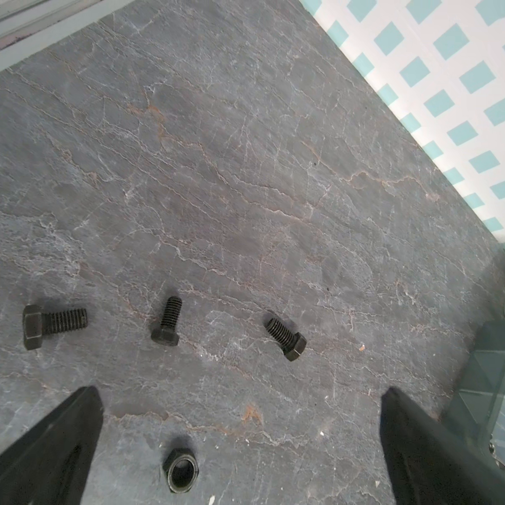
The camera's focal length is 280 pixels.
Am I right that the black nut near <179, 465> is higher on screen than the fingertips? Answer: No
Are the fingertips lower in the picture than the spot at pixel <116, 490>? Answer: No
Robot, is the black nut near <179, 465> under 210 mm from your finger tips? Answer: Yes
